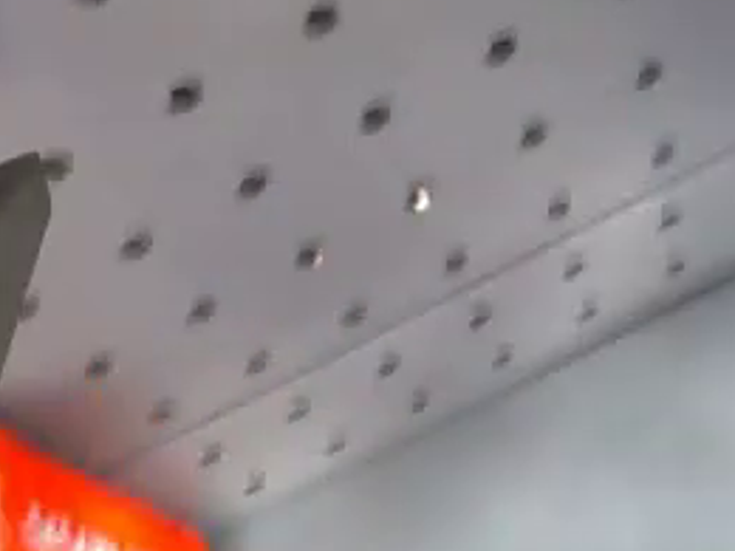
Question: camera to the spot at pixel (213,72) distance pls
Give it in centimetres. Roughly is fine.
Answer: 15 cm

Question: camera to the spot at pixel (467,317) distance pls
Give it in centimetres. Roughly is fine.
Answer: 22 cm

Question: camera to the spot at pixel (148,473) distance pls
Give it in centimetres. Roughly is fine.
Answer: 23 cm

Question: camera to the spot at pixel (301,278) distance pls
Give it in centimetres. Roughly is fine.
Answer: 19 cm

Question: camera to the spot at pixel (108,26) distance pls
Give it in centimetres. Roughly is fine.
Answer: 13 cm

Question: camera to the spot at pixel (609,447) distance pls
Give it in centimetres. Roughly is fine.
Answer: 24 cm

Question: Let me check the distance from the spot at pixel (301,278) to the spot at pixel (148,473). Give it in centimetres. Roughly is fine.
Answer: 7 cm

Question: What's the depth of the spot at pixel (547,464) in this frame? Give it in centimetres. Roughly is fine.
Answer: 24 cm

